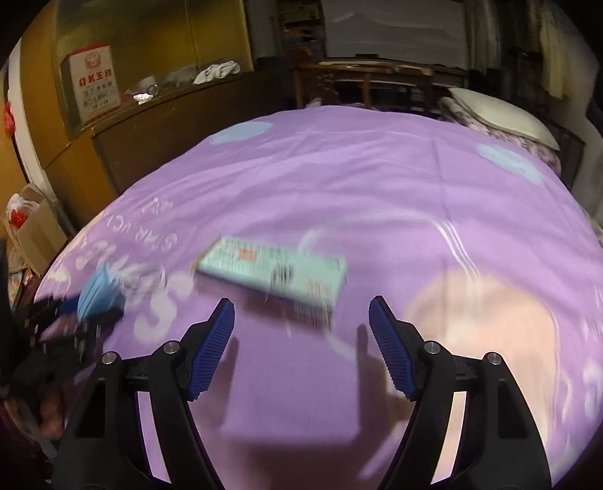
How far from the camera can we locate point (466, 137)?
37.6 centimetres

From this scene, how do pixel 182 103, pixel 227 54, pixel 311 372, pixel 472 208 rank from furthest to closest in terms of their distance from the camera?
1. pixel 227 54
2. pixel 182 103
3. pixel 472 208
4. pixel 311 372

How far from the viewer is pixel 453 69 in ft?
6.107

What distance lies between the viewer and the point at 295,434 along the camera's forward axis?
0.093 m

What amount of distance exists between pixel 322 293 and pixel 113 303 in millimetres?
191

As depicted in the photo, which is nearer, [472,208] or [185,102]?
[472,208]

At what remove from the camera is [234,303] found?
16.0cm

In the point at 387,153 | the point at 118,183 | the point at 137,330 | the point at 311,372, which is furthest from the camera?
the point at 118,183

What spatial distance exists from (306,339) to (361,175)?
205 millimetres

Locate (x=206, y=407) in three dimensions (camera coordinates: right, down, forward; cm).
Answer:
(-5.8, 10.2, 10.5)

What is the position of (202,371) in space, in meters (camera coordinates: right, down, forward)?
(-0.036, 0.048, 0.070)

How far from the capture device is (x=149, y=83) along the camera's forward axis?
610 mm

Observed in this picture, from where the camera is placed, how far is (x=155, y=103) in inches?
16.69

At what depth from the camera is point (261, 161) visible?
1.091 ft

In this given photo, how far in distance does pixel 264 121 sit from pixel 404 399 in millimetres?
620

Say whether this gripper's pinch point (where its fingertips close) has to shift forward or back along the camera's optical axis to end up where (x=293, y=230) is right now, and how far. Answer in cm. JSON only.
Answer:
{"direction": "forward", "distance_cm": 7.6}

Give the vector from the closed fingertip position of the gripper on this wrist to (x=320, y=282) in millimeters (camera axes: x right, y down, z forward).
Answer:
(10, -12, 7)

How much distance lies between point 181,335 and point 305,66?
1.138 meters

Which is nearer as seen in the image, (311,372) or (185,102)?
(311,372)

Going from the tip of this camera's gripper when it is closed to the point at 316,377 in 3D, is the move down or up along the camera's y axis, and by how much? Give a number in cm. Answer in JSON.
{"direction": "down", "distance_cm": 4.2}

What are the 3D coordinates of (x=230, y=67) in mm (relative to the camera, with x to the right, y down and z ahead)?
(-289, -695, 708)

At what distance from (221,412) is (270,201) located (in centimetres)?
20.5

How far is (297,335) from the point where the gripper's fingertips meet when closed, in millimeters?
25

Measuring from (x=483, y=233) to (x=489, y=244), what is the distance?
0.014m

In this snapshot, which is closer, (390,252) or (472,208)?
(390,252)

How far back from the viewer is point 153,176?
37.9cm

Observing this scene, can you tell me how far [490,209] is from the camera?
0.198 metres
